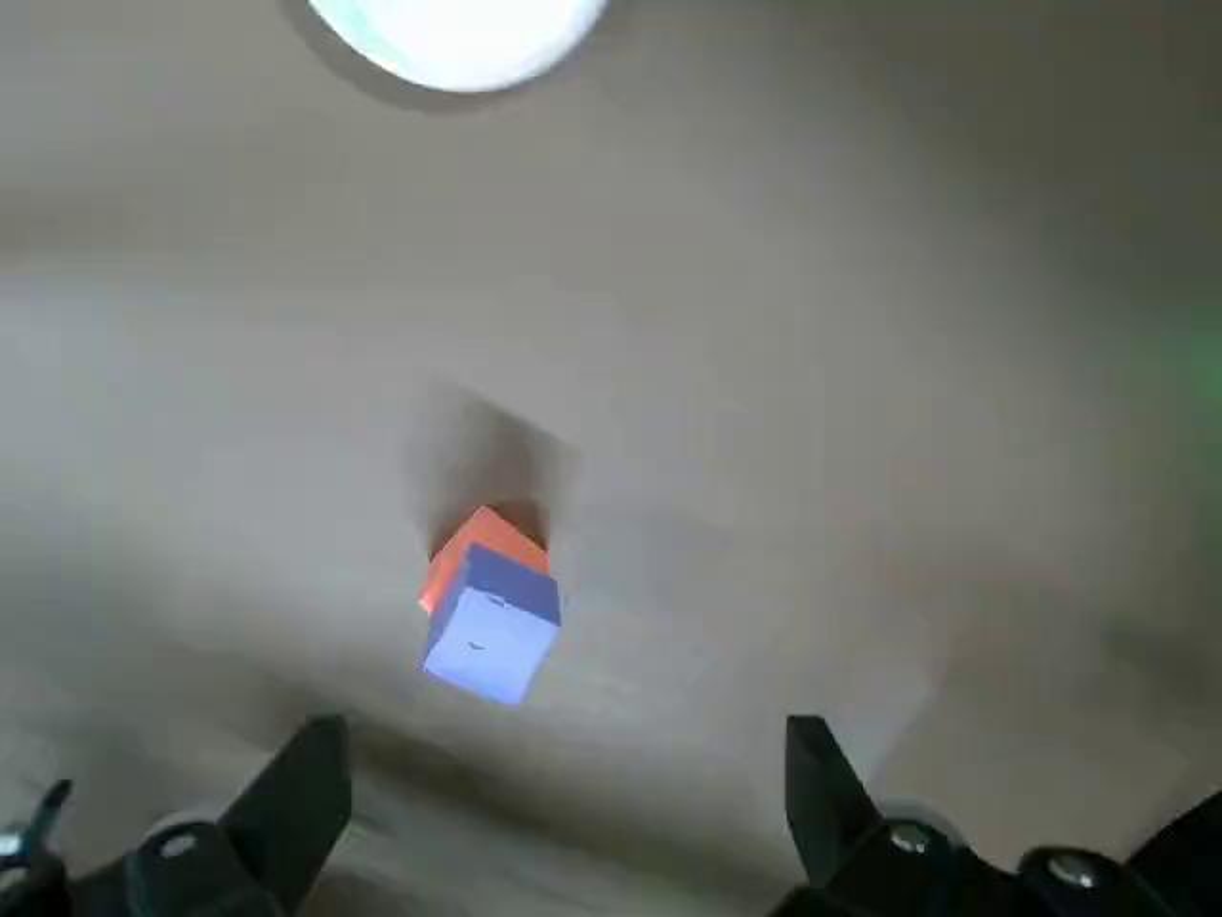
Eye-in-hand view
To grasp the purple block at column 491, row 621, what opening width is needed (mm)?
The width of the purple block at column 491, row 621 is 66 millimetres.
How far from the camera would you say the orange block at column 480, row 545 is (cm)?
In this image, the depth of the orange block at column 480, row 545 is roughly 45.8 centimetres.
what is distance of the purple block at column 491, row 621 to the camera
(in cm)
The estimated depth of the purple block at column 491, row 621 from the camera is 40.9 centimetres.
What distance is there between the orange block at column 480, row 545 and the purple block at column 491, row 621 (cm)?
A straight line from the orange block at column 480, row 545 to the purple block at column 491, row 621 would be 6.3 centimetres long.
